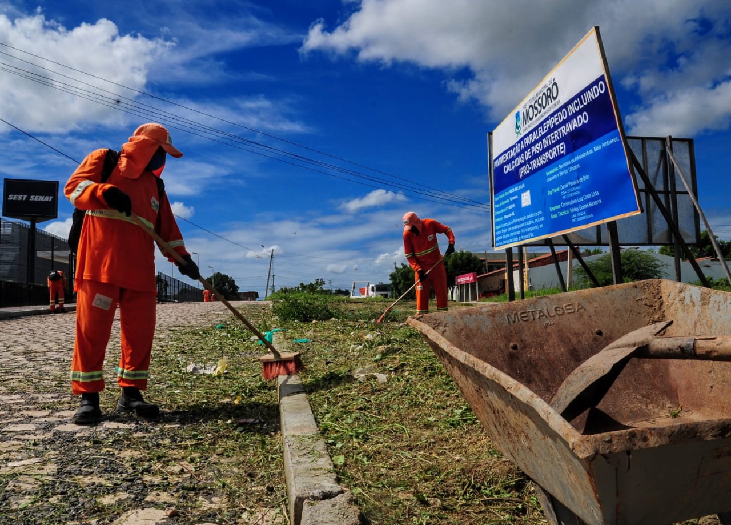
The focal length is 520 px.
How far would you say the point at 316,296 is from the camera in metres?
11.4

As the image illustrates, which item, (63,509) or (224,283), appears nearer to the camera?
(63,509)

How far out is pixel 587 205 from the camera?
5250mm

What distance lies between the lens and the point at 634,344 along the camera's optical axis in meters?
2.22

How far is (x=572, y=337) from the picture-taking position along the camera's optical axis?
2947 mm

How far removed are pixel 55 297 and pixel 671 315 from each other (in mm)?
19203

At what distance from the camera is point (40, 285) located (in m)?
25.2

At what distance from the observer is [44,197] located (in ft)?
90.7

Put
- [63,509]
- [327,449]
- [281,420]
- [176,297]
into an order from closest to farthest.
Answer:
[63,509], [327,449], [281,420], [176,297]

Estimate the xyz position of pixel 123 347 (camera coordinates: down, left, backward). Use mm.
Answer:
(643, 1829, -3945)

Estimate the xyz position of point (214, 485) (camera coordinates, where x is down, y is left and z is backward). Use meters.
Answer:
(1.17, 0.80, -2.75)

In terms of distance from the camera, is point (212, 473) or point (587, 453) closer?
point (587, 453)

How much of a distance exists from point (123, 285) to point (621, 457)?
3394 mm

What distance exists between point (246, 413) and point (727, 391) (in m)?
3.13

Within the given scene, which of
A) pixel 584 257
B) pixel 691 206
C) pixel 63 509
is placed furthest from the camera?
pixel 584 257

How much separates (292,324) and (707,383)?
25.0 feet

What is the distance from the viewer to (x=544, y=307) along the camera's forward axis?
301cm

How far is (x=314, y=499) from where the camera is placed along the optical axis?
7.38 ft

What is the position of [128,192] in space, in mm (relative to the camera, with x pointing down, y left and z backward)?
(-525, 1770, -3900)

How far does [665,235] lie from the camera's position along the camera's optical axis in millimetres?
7852

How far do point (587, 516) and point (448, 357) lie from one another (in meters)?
0.90

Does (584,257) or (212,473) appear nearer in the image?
(212,473)

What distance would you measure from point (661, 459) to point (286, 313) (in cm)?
911
